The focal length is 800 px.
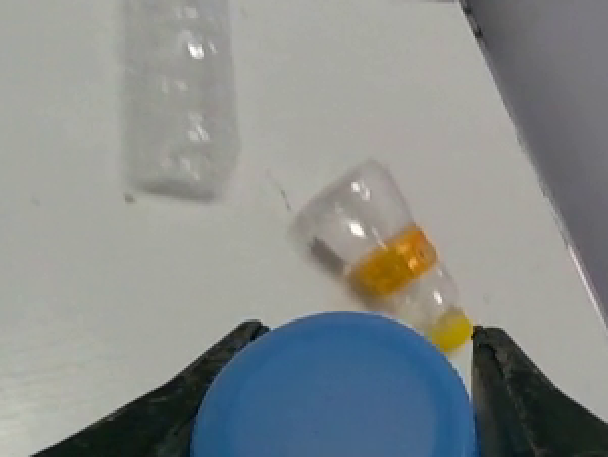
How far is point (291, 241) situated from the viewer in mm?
558

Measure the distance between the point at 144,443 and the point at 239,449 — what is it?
0.012m

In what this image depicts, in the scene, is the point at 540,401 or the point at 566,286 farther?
the point at 566,286

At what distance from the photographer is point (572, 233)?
771mm

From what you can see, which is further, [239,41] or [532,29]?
[532,29]

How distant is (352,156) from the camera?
2.032ft

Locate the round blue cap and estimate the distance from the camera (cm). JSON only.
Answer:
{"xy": [338, 455], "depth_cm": 9.4}

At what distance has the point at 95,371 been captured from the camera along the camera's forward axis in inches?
17.95

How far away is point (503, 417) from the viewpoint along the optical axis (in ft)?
0.314

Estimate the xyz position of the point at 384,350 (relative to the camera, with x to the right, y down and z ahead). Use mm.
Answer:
(11, 16, 102)

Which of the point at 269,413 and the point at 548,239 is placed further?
the point at 548,239

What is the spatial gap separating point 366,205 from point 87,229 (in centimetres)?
17.7

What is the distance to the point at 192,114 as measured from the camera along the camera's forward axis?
53.4 centimetres

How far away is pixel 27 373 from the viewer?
0.439m

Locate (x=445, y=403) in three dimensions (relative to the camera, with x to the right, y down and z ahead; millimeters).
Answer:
(18, 22, 97)

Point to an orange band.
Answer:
[378,253]

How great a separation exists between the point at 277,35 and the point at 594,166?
331mm

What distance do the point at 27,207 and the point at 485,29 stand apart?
1.764ft

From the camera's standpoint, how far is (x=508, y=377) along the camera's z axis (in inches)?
4.30
